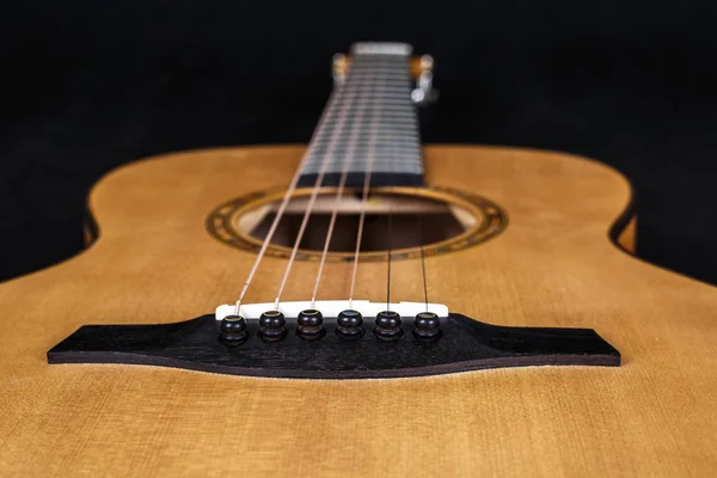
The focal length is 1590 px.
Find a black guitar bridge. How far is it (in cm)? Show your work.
Pixel: (335, 347)
Edge pixels: (48, 351), (617, 351)
Apparent size = 617 − 48 = 569 px
True size ≈ 19.3 cm
Depth = focal length × true size ÷ apparent size = 1590 × 19.3 ÷ 569 = 53.9 cm
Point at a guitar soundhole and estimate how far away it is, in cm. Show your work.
Pixel: (381, 224)
Edge pixels: (207, 224), (506, 221)
Apparent size = √((506 − 207)² + (224 − 221)²) = 299 px
True size ≈ 13.0 cm
Depth = focal length × true size ÷ apparent size = 1590 × 13.0 ÷ 299 = 69.1 cm
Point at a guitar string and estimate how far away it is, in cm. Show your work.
Pixel: (366, 185)
Edge pixels: (349, 307), (382, 61)
Apparent size = √((382 − 349)² + (307 − 61)²) = 248 px
True size ≈ 11.7 cm
Depth = focal length × true size ÷ apparent size = 1590 × 11.7 ÷ 248 = 75.0 cm
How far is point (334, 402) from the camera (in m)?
0.514
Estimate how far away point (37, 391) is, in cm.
52.5
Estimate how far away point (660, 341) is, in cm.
55.4
